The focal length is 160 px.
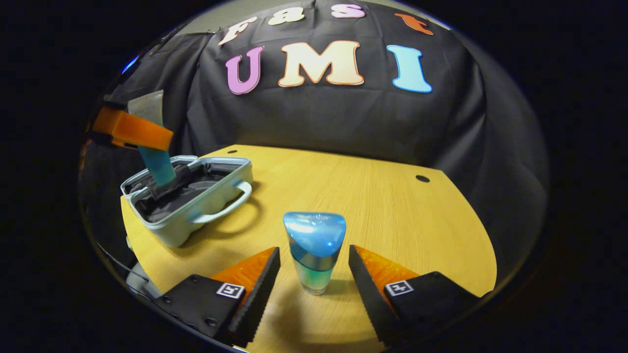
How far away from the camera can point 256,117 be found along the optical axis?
705mm

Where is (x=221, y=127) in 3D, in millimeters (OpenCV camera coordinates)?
(-577, -370, 795)

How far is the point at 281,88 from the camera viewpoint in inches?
23.68

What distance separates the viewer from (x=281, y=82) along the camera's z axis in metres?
0.588

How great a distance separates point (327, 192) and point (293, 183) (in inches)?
4.36

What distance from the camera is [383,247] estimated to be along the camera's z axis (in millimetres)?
233

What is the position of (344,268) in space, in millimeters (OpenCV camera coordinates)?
(45, 151, 200)

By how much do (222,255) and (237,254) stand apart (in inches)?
1.19

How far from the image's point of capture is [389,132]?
0.585 metres

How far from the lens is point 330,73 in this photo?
0.526m

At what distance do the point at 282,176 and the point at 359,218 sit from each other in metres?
0.283

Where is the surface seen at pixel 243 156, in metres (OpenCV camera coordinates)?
(-0.325, -0.126, 0.655)

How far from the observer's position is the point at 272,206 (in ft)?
1.153

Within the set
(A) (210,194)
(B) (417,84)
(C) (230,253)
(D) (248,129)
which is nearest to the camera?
(C) (230,253)

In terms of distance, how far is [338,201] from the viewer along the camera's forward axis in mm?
372

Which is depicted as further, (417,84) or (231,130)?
(231,130)

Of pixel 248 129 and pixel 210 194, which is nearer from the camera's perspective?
pixel 210 194

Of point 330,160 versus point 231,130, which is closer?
point 330,160

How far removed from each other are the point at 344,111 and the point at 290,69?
353mm

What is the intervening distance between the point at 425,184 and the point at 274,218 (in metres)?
0.490

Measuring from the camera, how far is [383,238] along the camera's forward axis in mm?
253

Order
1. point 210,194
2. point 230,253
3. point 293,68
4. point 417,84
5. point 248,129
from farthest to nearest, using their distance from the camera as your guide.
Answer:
1. point 248,129
2. point 293,68
3. point 417,84
4. point 210,194
5. point 230,253

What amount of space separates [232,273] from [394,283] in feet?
0.357
